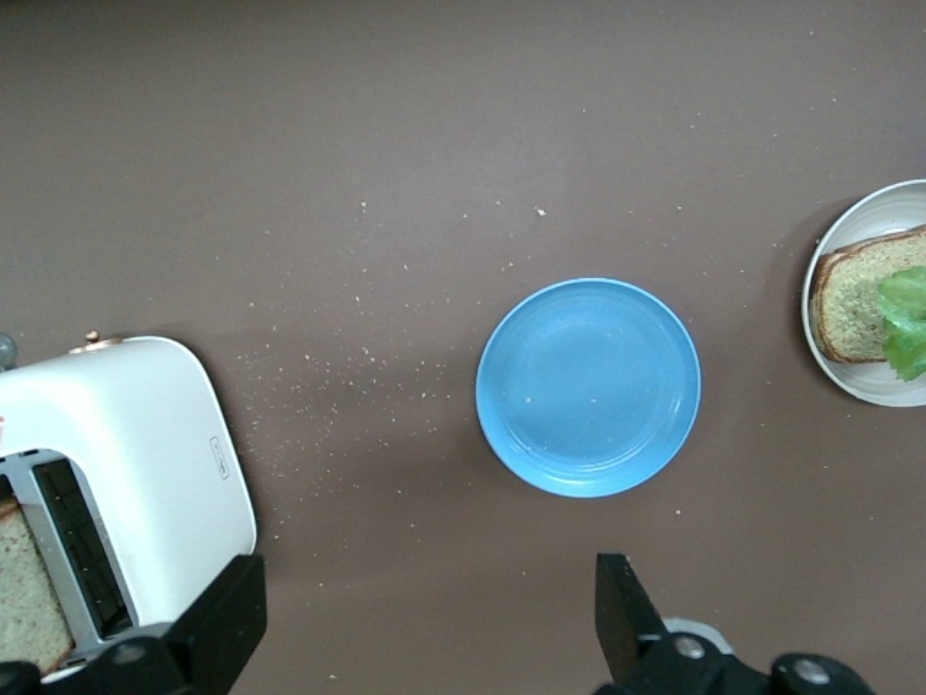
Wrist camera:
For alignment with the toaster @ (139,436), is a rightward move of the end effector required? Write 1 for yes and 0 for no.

0

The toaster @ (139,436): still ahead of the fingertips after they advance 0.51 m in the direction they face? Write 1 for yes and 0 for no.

0

